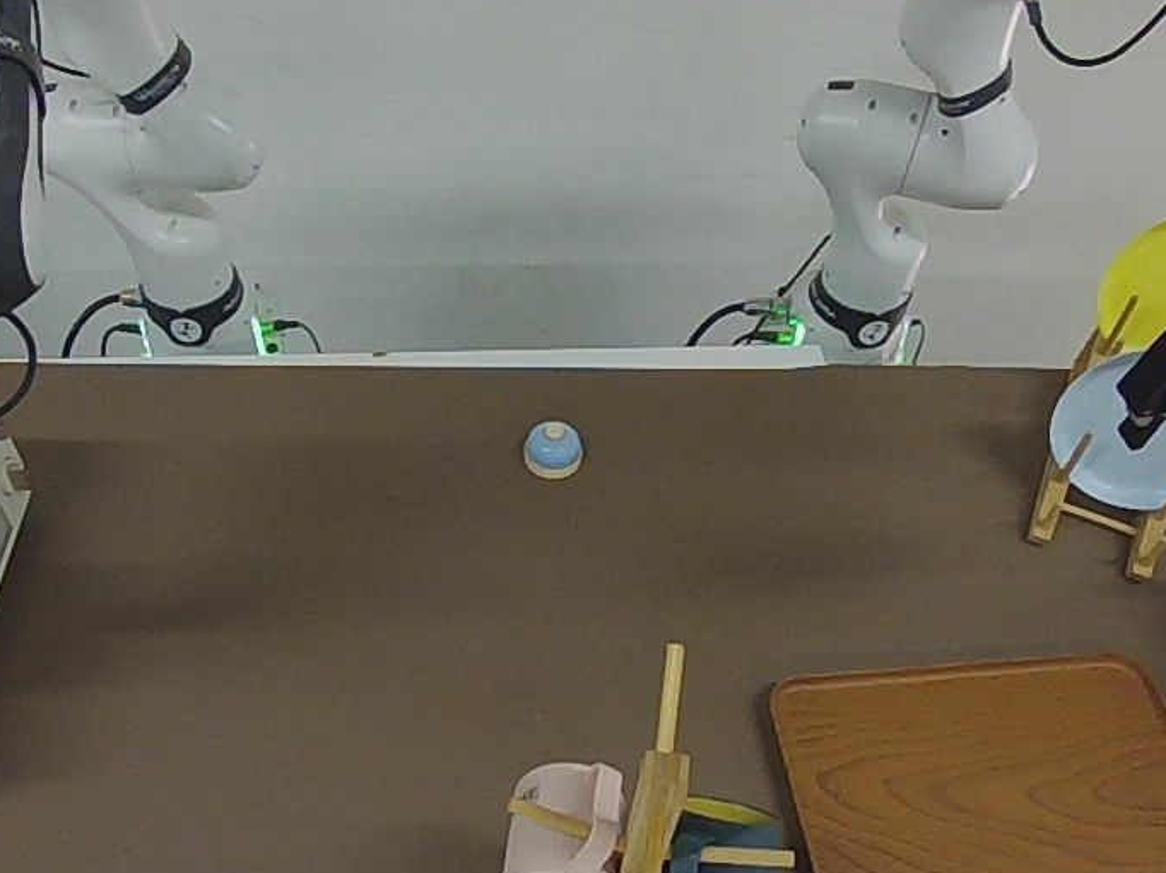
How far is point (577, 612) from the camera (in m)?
1.046
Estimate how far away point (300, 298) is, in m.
1.931
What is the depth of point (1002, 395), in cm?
122.6
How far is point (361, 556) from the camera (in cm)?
108.1
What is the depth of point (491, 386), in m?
1.224
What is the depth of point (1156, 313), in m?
1.139
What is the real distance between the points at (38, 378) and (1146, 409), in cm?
111.1
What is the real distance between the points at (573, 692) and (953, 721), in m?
0.351
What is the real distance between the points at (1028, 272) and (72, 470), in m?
1.693
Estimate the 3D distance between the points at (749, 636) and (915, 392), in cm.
40.7
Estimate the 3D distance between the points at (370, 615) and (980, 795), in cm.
58.8
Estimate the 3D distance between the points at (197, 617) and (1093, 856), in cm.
84.6
